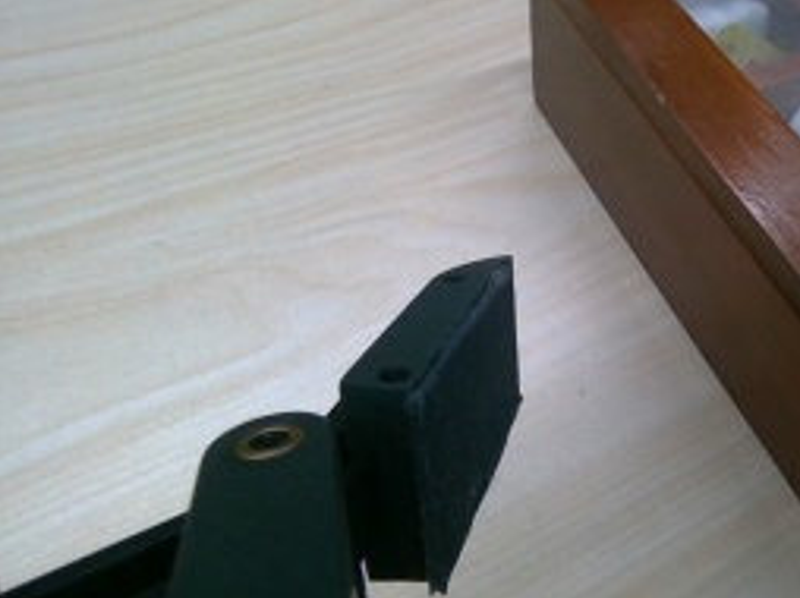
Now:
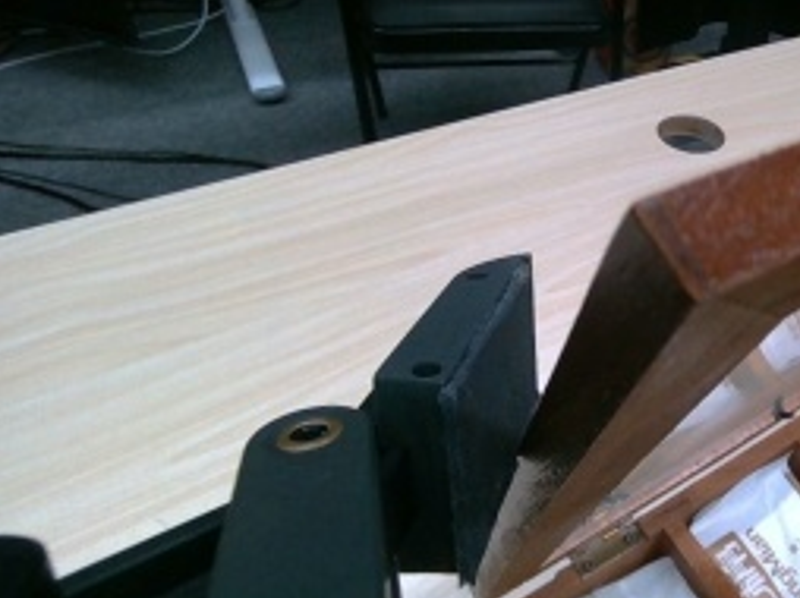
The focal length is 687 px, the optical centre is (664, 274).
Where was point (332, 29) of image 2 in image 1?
out of view
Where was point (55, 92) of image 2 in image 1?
out of view
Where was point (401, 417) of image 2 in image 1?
on the gripper
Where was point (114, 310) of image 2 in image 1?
out of view
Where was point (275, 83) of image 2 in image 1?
out of view
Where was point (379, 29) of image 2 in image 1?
out of view
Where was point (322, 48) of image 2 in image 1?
out of view
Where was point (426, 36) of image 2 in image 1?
out of view
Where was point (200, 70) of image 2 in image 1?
out of view
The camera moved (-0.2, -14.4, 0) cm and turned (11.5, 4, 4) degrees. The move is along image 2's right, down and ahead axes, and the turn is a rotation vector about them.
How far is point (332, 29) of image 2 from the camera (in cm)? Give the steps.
In image 1: out of view, so can't triangulate
Depth by eye ≈ 174.5 cm
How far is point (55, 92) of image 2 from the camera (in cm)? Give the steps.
In image 1: out of view, so can't triangulate
Depth by eye ≈ 139.9 cm
